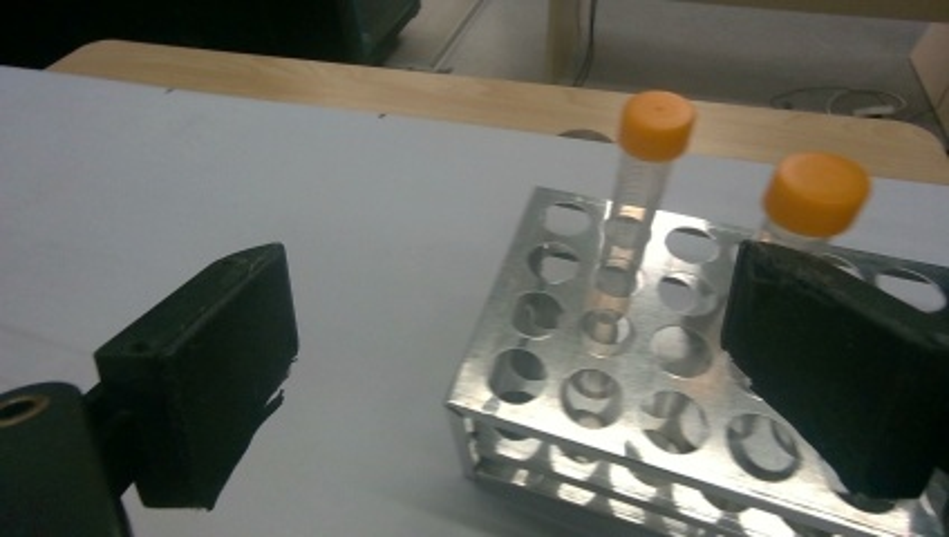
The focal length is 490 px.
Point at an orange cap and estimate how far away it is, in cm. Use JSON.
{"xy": [656, 121], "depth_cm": 13.7}
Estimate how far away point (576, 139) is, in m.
0.343
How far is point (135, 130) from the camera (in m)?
0.378
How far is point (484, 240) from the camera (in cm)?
28.5
